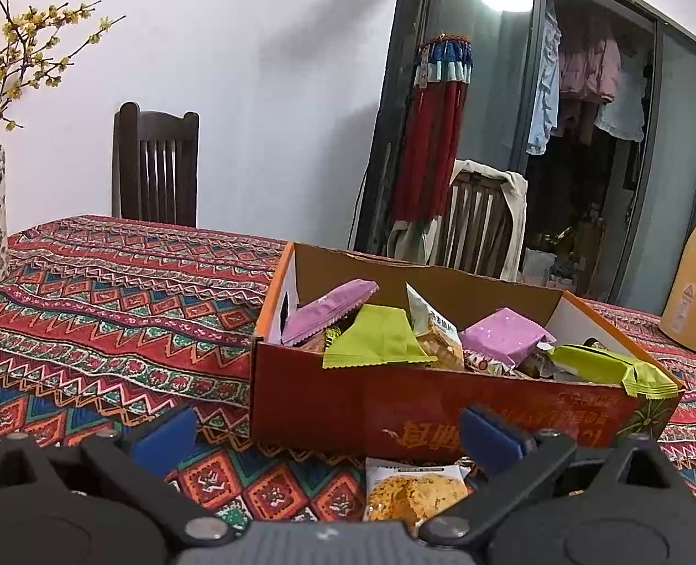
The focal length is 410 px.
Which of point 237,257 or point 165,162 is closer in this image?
point 237,257

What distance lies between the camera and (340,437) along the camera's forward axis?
0.23 metres

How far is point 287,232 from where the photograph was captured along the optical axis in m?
1.96

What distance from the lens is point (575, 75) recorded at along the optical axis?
94.94 inches

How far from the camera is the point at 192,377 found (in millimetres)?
280

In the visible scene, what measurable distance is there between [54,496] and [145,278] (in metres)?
0.43

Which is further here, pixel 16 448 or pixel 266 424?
pixel 266 424

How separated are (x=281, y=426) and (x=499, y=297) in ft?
1.02

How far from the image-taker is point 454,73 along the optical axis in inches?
54.29

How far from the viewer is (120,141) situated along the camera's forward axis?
74.3cm

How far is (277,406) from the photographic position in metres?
0.22

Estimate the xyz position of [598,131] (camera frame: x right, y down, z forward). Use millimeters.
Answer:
(2288, -1402, 3092)

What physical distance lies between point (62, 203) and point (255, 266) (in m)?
0.42

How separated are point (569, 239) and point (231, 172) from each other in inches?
130.15

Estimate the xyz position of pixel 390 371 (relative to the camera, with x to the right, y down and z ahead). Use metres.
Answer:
(0.022, 0.045, 0.208)

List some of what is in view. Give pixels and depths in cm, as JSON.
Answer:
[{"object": "red cardboard box", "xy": [390, 408], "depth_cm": 21.8}]

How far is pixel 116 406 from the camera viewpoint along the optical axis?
22.6 centimetres

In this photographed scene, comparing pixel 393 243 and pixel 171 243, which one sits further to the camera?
pixel 393 243
